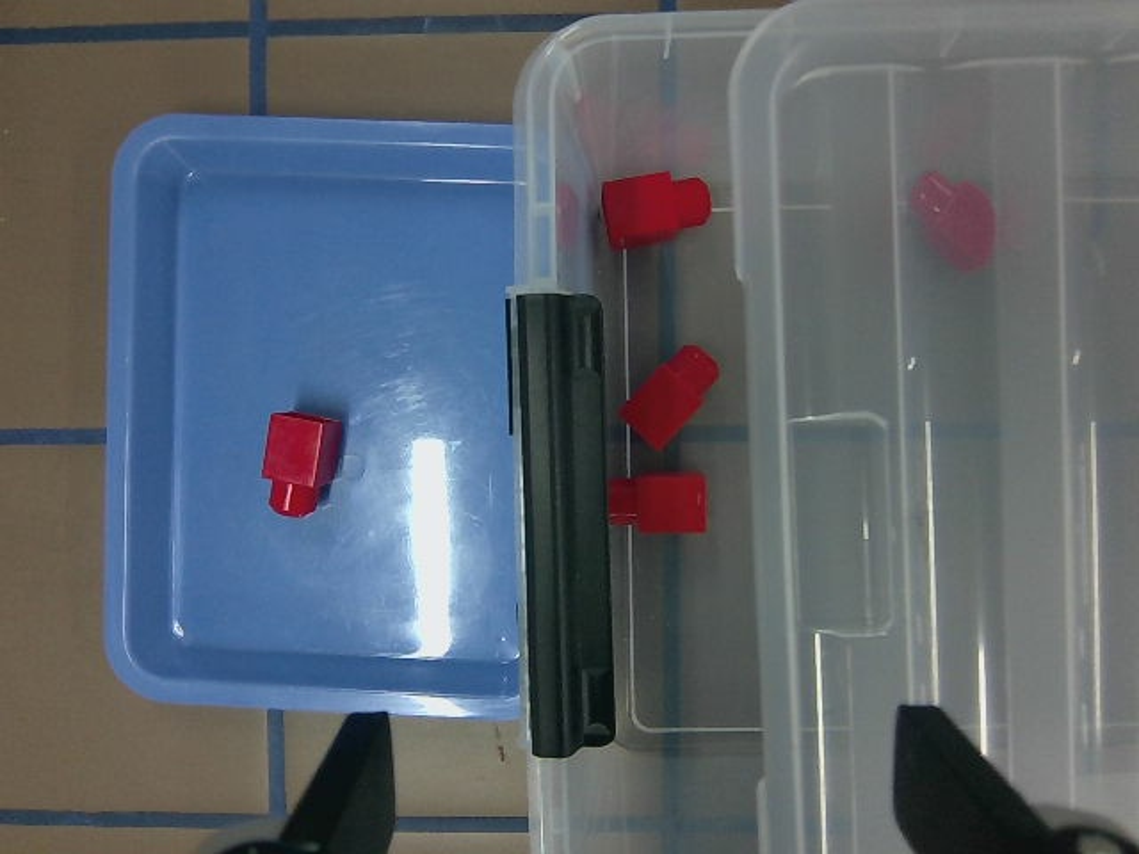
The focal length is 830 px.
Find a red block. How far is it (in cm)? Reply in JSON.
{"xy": [303, 443], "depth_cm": 46.0}
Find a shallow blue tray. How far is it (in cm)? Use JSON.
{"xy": [310, 265], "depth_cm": 48.6}
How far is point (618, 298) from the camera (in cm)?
47.7
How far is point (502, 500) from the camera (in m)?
0.489
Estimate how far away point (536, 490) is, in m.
0.306
